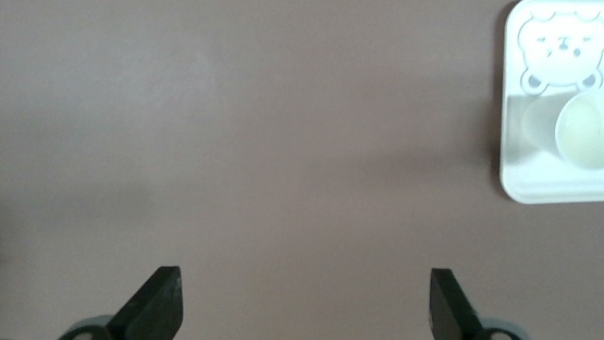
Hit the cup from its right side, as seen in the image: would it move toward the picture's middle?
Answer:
Yes.
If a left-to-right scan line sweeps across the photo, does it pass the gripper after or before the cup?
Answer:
Before.
